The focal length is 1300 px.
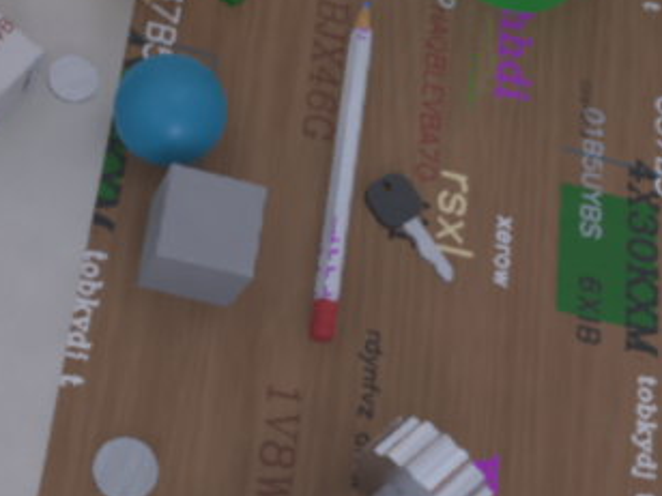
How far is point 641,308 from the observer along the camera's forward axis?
515 mm

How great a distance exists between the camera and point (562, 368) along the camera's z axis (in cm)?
49.3

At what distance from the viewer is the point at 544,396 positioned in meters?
0.49

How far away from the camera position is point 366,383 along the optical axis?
0.46 m

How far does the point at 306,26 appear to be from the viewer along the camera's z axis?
508mm

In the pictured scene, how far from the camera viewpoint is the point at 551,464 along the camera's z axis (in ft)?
1.57

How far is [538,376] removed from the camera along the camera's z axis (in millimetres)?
489

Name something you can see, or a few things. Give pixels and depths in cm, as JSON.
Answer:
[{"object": "ball", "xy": [168, 110], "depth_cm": 43.3}, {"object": "coin", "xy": [125, 471], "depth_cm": 42.3}, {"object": "key", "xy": [403, 215], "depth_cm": 48.9}, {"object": "cube", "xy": [203, 237], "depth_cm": 42.6}, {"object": "pencil", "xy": [342, 183], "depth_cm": 47.9}]

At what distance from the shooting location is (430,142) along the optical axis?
1.668 ft
